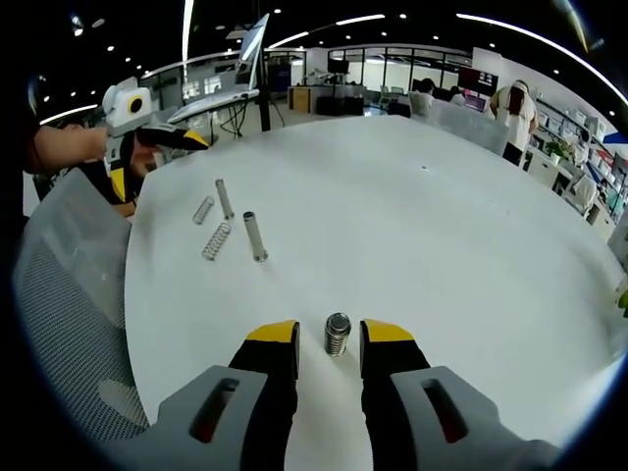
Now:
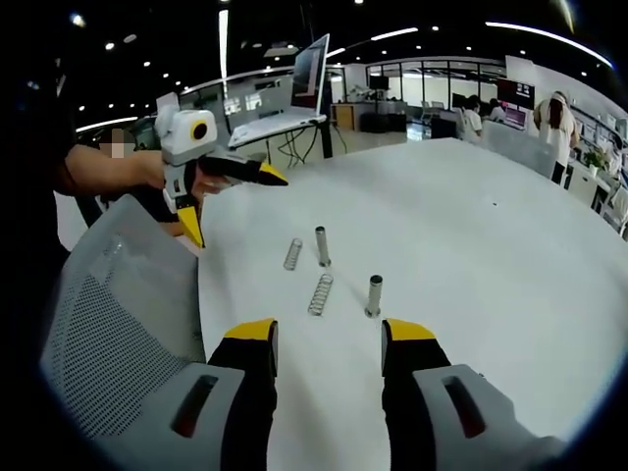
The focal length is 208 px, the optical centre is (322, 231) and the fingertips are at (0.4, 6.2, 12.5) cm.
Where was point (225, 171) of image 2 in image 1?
[157, 140]
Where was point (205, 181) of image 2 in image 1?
[142, 151]
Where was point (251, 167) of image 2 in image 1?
[178, 134]
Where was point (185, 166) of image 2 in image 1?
[123, 137]
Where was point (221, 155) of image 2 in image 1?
[154, 126]
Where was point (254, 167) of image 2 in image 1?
[180, 134]
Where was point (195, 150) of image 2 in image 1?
[132, 123]
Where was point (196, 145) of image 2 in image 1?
[133, 118]
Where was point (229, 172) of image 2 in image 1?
[160, 141]
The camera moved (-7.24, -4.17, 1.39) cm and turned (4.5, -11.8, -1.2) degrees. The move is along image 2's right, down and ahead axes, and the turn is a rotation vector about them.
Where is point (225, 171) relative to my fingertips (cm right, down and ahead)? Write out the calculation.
Match in image 1: (157, 140)
Lens distortion: too large to triangulate
Estimated depth ≈ 25.2 cm
Right of the camera ≈ -13.2 cm
Down from the camera ≈ -8.1 cm
Offset = (right, down, depth) − fingertips = (-13.2, -8.1, 25.2) − (0.4, 6.2, 12.5) = (-13.6, -14.3, 12.7) cm
Between the fingers? no
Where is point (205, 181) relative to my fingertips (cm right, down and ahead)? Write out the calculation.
Match in image 1: (142, 151)
Lens distortion: too large to triangulate
Estimated depth ≈ 25.8 cm
Right of the camera ≈ -16.7 cm
Down from the camera ≈ -7.2 cm
Offset = (right, down, depth) − fingertips = (-16.7, -7.2, 25.8) − (0.4, 6.2, 12.5) = (-17.1, -13.4, 13.3) cm
Between the fingers? no
